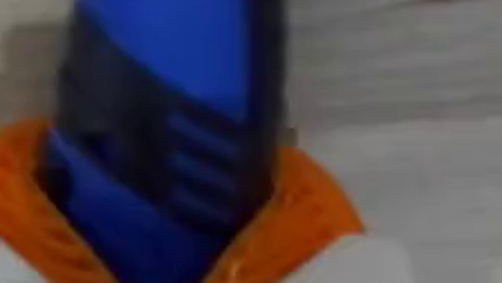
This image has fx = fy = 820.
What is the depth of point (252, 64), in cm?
17.4
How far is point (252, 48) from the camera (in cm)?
17.3
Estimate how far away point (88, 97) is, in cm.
17.3
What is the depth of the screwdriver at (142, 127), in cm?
17.7
